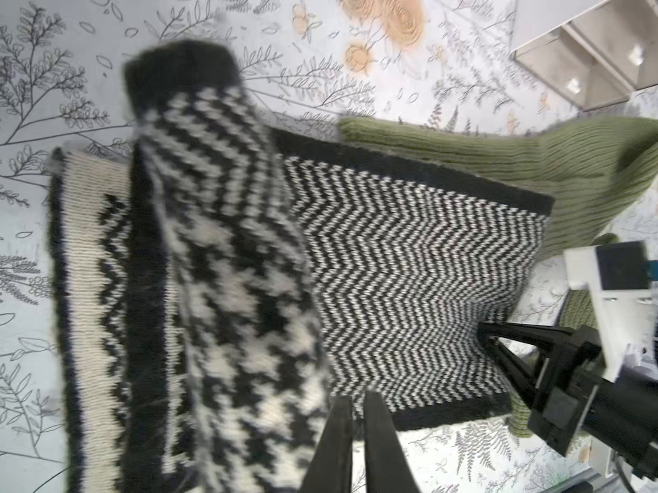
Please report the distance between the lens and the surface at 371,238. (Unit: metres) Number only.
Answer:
0.210
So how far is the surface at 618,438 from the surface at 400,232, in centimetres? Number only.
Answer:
20.7
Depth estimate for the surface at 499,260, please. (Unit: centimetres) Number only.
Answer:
25.0
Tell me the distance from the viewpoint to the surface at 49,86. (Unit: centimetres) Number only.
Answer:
14.6
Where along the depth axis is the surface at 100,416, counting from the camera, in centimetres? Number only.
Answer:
16.8
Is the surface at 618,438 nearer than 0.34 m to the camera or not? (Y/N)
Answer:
Y
